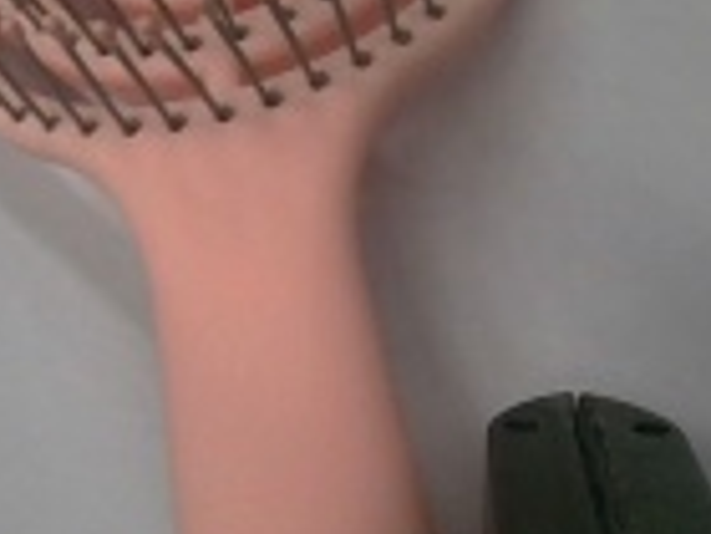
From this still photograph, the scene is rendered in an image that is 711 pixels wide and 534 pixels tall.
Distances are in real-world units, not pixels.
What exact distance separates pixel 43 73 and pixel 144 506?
4.6cm

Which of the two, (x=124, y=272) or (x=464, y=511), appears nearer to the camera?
(x=464, y=511)

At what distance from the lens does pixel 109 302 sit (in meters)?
0.127

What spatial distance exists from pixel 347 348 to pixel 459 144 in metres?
0.032

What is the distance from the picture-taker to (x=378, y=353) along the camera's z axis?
10.8cm

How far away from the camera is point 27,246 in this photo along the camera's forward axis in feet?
0.431

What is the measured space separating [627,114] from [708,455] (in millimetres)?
39

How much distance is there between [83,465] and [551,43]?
7.0cm

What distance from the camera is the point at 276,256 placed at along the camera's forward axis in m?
0.107

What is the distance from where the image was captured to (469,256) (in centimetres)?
12.1

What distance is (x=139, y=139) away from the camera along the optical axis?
11.3 cm

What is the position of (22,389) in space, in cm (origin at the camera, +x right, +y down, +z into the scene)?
(-3.6, 1.4, 12.6)

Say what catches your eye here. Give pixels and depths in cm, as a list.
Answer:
- pink hairbrush (241, 272): 10.7 cm

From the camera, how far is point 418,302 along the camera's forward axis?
0.395 ft

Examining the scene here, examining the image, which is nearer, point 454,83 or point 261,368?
point 261,368

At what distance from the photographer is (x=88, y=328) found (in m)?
0.127

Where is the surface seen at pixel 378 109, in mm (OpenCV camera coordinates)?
(3, -15, 111)
